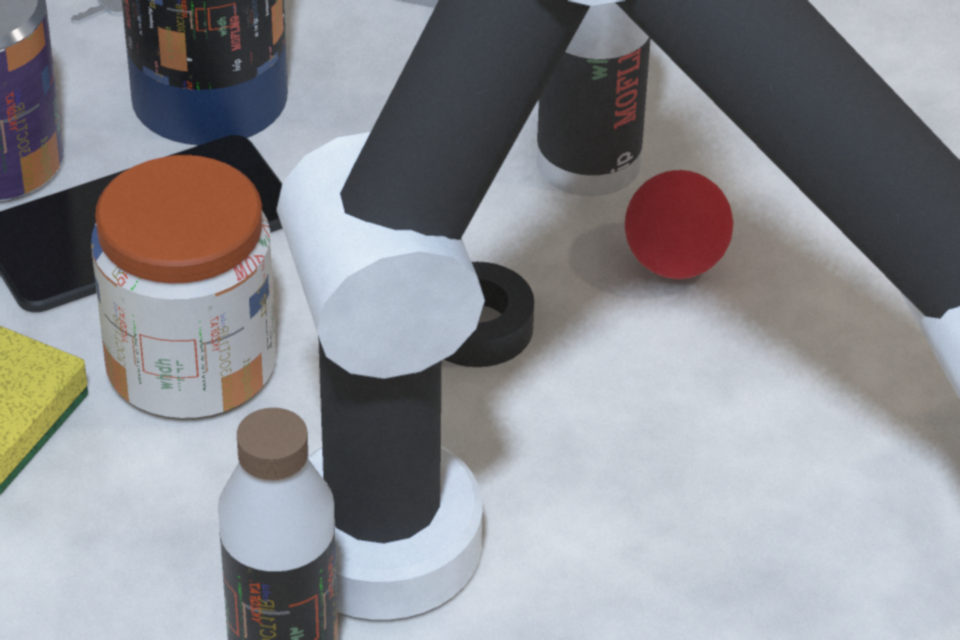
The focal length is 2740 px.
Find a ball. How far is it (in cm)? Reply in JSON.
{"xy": [678, 224], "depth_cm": 140.3}
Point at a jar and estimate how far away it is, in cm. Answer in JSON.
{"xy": [184, 286], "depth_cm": 130.0}
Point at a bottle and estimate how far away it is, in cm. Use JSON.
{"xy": [277, 535], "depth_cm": 116.7}
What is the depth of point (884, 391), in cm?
138.6
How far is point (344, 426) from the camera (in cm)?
121.5
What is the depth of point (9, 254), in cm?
143.5
